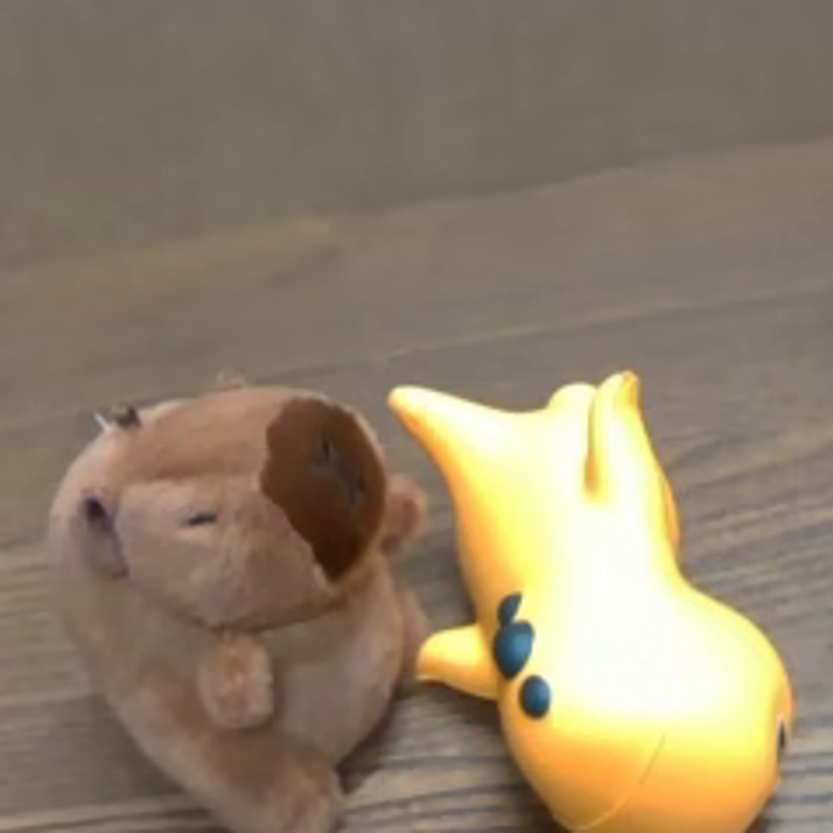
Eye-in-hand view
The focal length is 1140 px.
Should a rope on the yellow toy seen at (624, 666) be pulled rightwards to centre it in the frame? no
From the camera's view, to catch the brown plush animal seen at (236, 519) before it topples sideways into the yellow toy seen at (624, 666), put the support on its right or left side? right
Starting from the centre of the picture, which direction leads away from the brown plush animal seen at (236, 519), left or right? right
